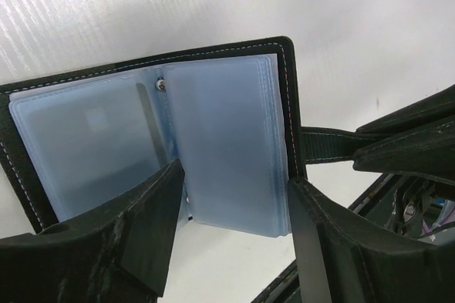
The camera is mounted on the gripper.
the card holder near (213, 110) fingertip range ... 38 mm
